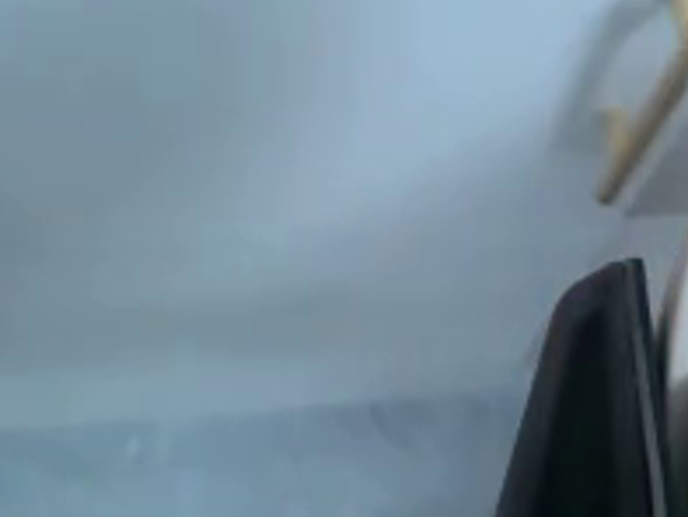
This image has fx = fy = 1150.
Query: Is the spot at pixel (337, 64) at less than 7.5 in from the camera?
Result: No
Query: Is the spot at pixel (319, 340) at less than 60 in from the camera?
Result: Yes
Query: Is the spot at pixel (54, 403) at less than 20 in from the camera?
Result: No
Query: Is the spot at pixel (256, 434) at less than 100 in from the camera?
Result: Yes
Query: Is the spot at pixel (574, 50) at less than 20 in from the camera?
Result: Yes
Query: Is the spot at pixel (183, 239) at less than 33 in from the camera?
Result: Yes
